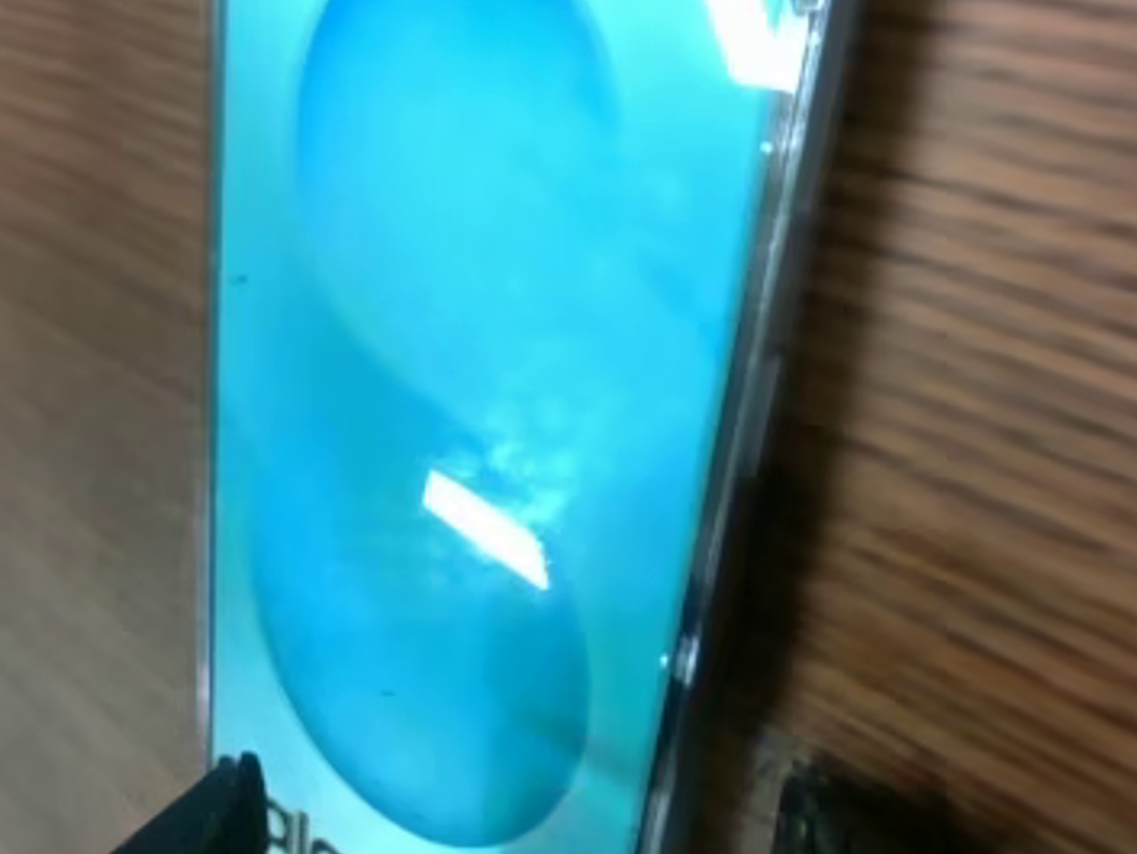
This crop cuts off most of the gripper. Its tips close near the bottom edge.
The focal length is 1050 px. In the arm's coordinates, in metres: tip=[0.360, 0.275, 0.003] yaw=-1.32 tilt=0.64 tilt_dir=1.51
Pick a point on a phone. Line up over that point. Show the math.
Phone: at (529, 37)
Where the gripper would land: (551, 796)
Error right in the image ≈ -0.003 m
Error up in the image ≈ 0.067 m
Image right, in the arm's axes = (cos(yaw), sin(yaw)) = (cos(-1.32), sin(-1.32)) = (0.248, -0.969)
Image up, in the arm's axes = (-sin(yaw), cos(yaw)) = (0.969, 0.248)
Move = error right × image right + error up × image up = -0.003 × (0.248, -0.969) + 0.067 × (0.969, 0.248) = (0.064, 0.020) m
Goal = tip + move = (0.360, 0.275) + (0.064, 0.020) = (0.424, 0.295) m
Length of the move = √(0.064² + 0.020²) = 0.067 m
Lined up already (within 0.02 m)? 0.067 ≥ 0.02, so no
